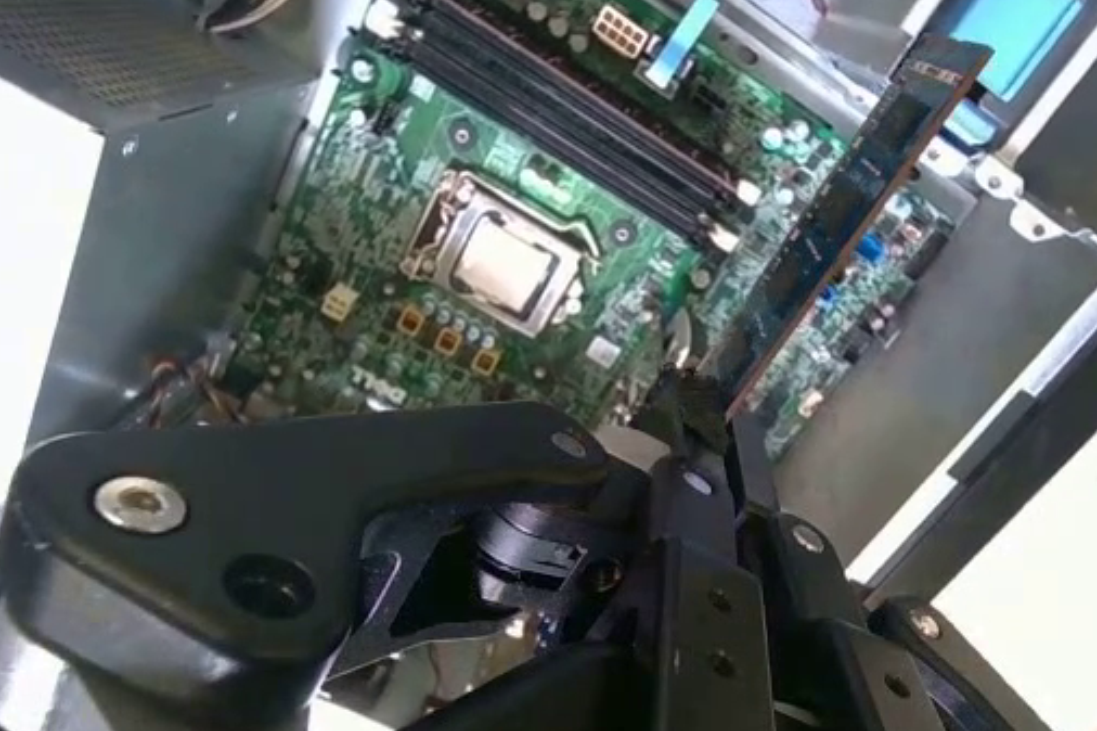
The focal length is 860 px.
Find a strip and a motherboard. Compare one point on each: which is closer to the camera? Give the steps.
Strip: at (850, 194), depth ≈ 14.9 cm
Motherboard: at (376, 231), depth ≈ 36.5 cm
Compare the depths: 14.9 < 36.5
Closer to the camera: strip
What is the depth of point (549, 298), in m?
0.375
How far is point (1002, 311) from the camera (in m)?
0.301
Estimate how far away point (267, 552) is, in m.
0.071
